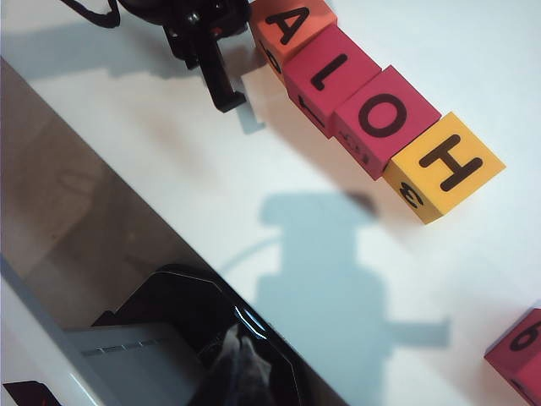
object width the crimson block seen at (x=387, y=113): 2.5 in
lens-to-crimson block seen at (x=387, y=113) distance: 10.1 in
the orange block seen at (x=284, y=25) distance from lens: 10.9 in
